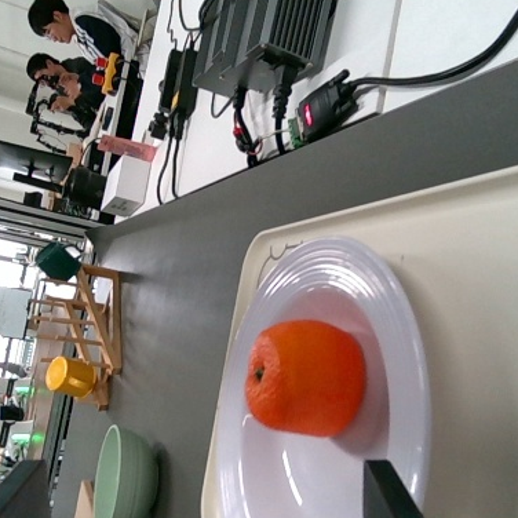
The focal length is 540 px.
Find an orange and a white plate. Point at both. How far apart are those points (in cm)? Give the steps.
Orange: pixel (306, 371), depth ≈ 29.4 cm
White plate: pixel (291, 507), depth ≈ 35.9 cm
Gap across the image ≈ 10.2 cm
Depth gap = 35.9 − 29.4 = 6.5 cm
Straight-line distance = √(gap across the image² + depth gap²) = √(10.2² + 6.5²) = 12.1 cm
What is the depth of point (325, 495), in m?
0.330
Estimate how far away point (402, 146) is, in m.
0.334
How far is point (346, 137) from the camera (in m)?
0.402
